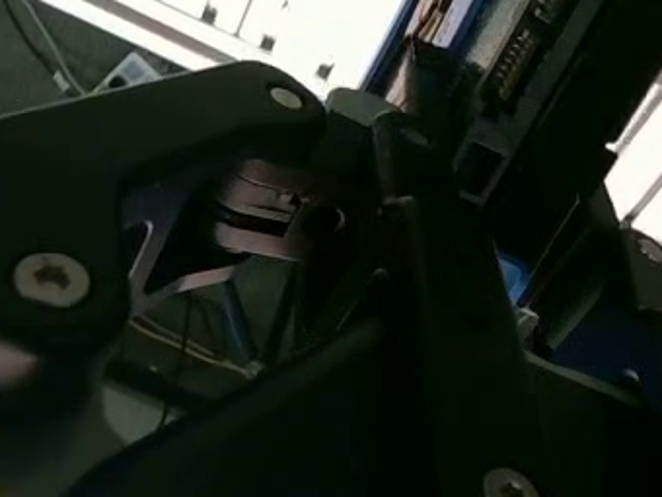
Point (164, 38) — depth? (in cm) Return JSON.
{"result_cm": 50.9}

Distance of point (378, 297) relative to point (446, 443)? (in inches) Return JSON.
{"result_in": 1.1}

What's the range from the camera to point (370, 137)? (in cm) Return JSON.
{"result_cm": 11.7}

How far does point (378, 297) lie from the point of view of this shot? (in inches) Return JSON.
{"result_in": 3.7}

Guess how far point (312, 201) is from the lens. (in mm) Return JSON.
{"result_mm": 113}

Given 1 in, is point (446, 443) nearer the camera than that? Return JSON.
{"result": false}

